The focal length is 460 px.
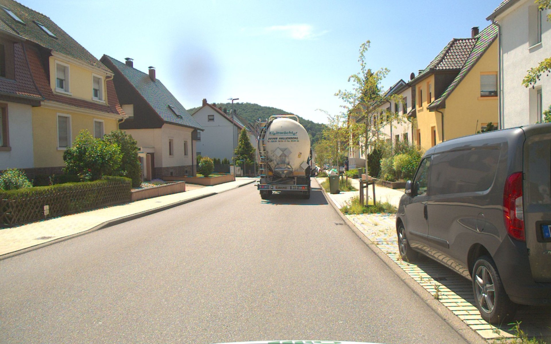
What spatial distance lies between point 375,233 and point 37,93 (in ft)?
53.6

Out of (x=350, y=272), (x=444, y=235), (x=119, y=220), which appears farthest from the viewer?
(x=119, y=220)

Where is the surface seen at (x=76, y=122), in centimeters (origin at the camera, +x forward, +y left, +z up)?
(2378, 1044, 228)

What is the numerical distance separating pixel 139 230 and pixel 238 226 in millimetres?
2584

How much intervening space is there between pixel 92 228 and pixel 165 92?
3650cm

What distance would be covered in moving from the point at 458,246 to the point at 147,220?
1089 cm

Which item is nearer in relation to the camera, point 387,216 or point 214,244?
point 214,244

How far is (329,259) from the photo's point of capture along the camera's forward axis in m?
7.99

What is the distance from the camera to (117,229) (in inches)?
471

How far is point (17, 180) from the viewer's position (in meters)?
14.8

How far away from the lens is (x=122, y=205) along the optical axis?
17.8 m

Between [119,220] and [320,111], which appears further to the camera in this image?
[320,111]

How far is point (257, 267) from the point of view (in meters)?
7.31

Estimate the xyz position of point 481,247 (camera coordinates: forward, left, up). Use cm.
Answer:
(478, -208, -77)

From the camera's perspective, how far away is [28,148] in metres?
19.9

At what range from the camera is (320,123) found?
31833 millimetres

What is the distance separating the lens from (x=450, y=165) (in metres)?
5.52

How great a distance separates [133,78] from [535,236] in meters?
38.7

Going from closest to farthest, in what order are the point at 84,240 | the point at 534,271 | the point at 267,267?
1. the point at 534,271
2. the point at 267,267
3. the point at 84,240

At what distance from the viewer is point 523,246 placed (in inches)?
157

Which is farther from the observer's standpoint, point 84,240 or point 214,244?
point 84,240

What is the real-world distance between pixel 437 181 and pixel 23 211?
1103cm

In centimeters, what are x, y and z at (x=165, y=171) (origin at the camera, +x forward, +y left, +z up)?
(3724, 920, -19)
